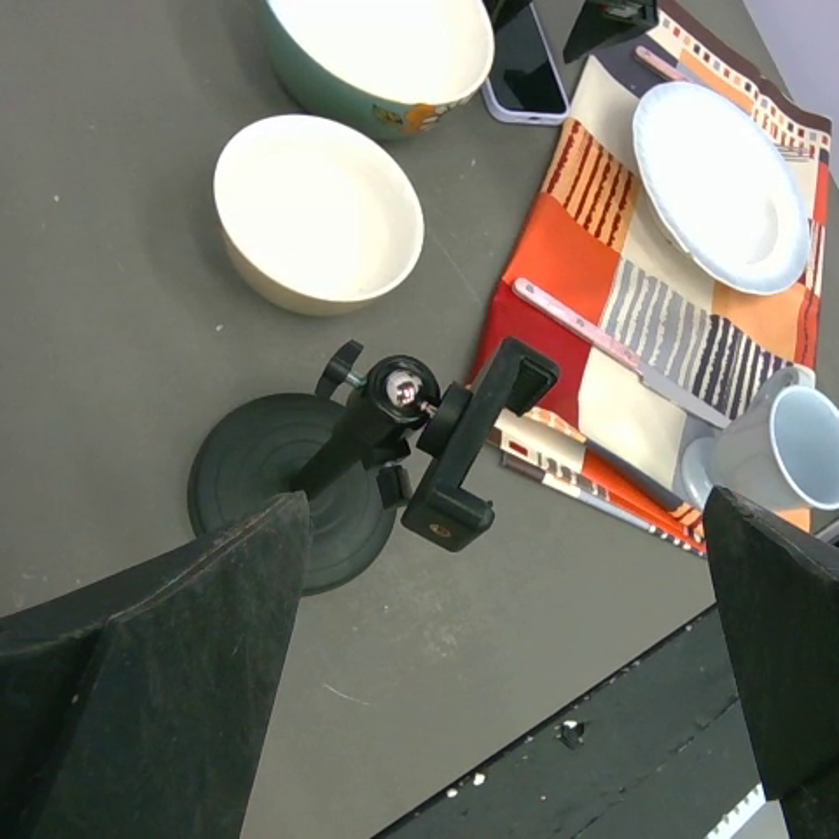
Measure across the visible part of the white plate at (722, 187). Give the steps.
True span ≈ 20.5 cm
Edge pixels: (639, 106), (803, 271)
Span in the image = √((803 − 639)² + (271 − 106)²) = 233 px
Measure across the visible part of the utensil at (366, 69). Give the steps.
True span ≈ 13.6 cm
Edge pixels: (275, 69), (490, 69)
Span in the image = 490 − 275 = 215 px
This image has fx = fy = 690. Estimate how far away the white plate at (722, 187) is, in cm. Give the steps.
Depth = focal length × true span / span in the image = 690 × 20.5 / 233 = 60.7 cm
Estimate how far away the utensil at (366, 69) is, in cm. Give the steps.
Depth = focal length × true span / span in the image = 690 × 13.6 / 215 = 43.6 cm
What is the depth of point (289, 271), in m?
0.404
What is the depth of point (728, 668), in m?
0.483
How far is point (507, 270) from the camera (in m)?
0.493
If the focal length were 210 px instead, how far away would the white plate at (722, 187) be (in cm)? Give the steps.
Depth = focal length × true span / span in the image = 210 × 20.5 / 233 = 18.5 cm
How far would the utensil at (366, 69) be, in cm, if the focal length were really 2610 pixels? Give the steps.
Depth = focal length × true span / span in the image = 2610 × 13.6 / 215 = 165.1 cm
